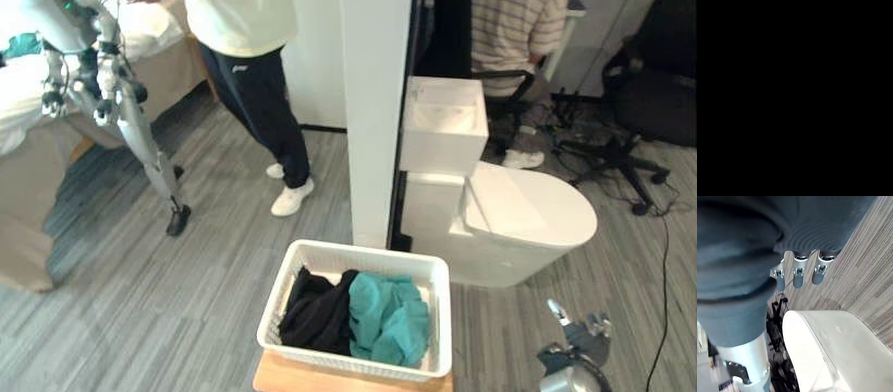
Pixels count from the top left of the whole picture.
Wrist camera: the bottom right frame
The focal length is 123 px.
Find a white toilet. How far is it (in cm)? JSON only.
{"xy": [835, 351], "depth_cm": 49.0}
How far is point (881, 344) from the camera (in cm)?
61.0
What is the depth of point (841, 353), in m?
0.49
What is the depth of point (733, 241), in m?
0.04
